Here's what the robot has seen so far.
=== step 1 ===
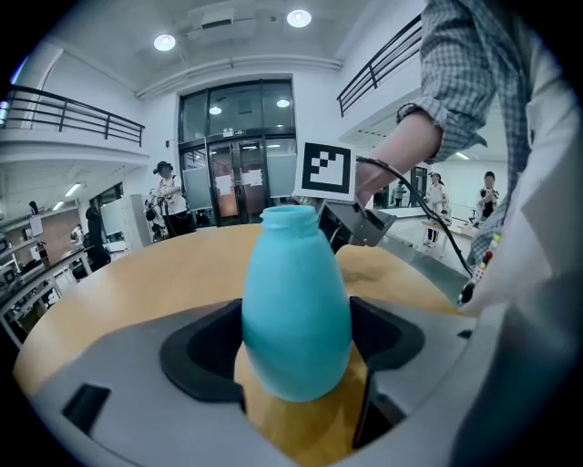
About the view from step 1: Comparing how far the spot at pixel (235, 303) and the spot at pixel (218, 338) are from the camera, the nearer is the spot at pixel (218, 338).
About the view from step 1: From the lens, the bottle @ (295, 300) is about 7 cm away.
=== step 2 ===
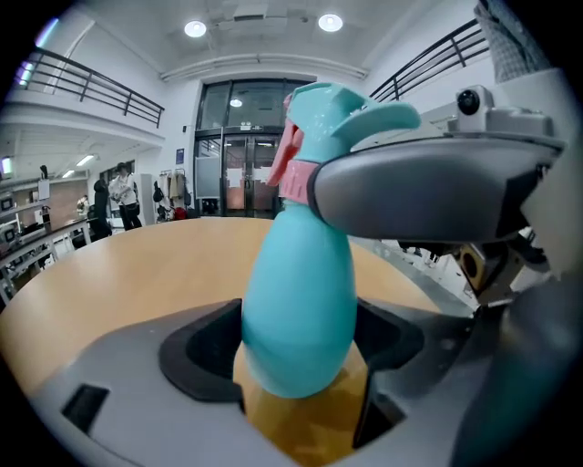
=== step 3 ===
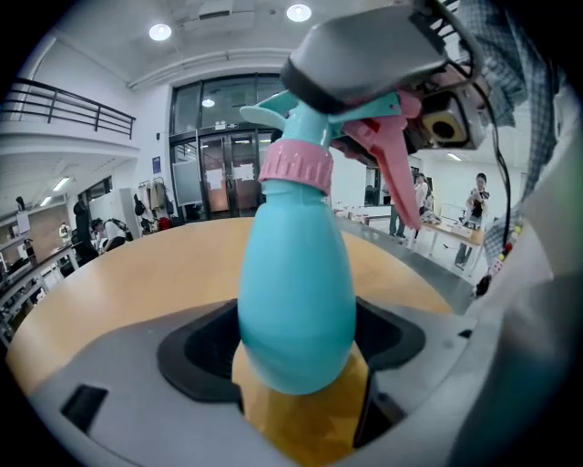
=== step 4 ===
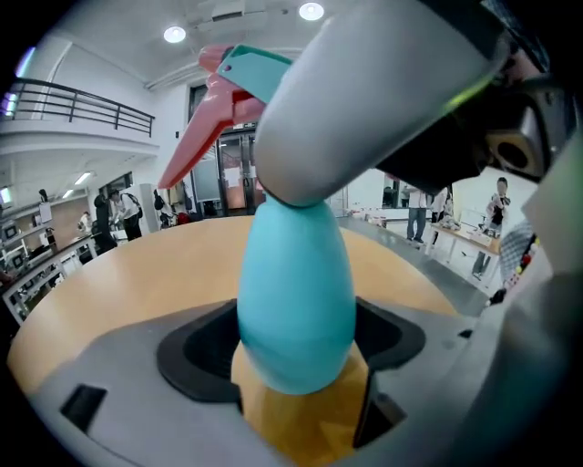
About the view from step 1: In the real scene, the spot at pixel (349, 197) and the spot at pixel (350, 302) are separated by 11 cm, point to point.
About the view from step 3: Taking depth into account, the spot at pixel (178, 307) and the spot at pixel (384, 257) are 37 cm apart.
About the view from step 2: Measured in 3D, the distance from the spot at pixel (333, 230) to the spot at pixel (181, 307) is 20 cm.
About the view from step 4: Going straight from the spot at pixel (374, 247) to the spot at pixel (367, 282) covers 14 cm.
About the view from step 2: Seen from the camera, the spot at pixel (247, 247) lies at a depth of 33 cm.
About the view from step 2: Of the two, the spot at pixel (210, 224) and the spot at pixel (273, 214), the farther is the spot at pixel (273, 214).
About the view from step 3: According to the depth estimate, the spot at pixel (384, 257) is 25 cm from the camera.
